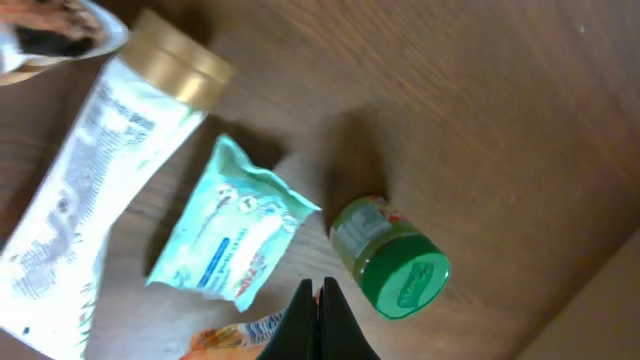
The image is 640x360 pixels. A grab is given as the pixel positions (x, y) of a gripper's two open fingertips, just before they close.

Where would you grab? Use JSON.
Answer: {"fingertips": [[351, 296], [431, 226]]}

